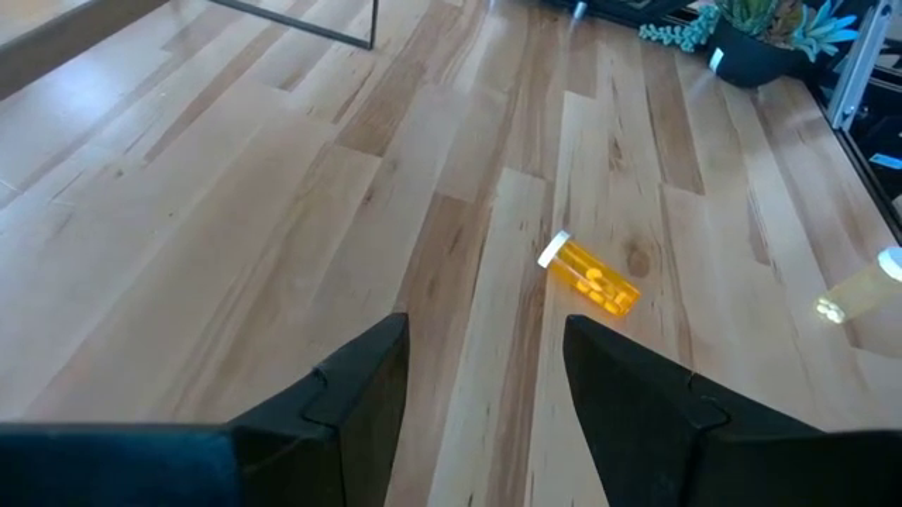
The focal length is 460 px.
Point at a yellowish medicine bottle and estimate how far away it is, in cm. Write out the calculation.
Pixel: (871, 286)
Edge pixels: (855, 275), (876, 304)
Size in pixels = sqrt((876 - 855)**2 + (304 - 275)**2) = 36 px
Actual size ~ 2.4 cm
Distance = focal length * actual size / size in pixels = 460 * 2.4 / 36 = 30.7 cm
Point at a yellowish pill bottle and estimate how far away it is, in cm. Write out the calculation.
Pixel: (565, 258)
Edge pixels: (549, 245), (632, 308)
Size in pixels = sqrt((632 - 549)**2 + (308 - 245)**2) = 104 px
Actual size ~ 6.5 cm
Distance = focal length * actual size / size in pixels = 460 * 6.5 / 104 = 28.8 cm
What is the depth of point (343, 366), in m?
0.077
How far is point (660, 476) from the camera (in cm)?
6.8
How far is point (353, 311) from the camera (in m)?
0.259
